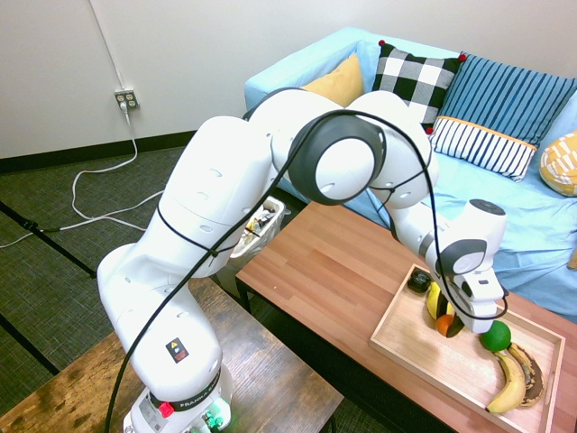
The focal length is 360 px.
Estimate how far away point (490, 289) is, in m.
0.70
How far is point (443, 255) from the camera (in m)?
0.65
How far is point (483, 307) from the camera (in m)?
0.70
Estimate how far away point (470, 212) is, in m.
0.67
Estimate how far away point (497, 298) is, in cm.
69.5
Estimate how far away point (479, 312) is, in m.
0.70
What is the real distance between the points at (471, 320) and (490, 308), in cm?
4.4
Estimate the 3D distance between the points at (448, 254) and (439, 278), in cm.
24.1
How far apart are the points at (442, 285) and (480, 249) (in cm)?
22.3
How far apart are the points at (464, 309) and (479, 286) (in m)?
0.07
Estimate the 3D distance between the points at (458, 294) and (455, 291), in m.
0.01
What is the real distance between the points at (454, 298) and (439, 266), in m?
0.18
